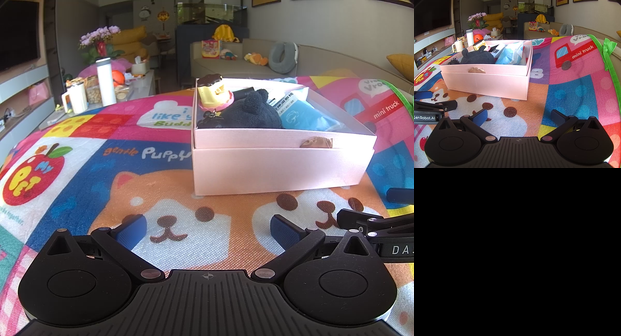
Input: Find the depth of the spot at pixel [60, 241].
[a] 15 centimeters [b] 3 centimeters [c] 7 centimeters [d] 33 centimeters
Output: [c]
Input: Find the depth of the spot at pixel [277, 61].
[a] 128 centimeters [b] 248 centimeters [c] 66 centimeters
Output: [a]
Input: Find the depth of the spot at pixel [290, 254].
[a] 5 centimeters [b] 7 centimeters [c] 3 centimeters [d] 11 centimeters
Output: [b]
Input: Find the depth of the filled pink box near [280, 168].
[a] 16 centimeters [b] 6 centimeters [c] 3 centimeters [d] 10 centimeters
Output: [a]
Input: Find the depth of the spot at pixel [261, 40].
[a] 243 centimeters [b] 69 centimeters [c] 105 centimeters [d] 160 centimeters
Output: [d]
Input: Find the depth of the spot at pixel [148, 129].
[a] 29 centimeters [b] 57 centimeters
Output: [a]
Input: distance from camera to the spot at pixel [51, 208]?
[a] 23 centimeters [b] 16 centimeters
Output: [b]
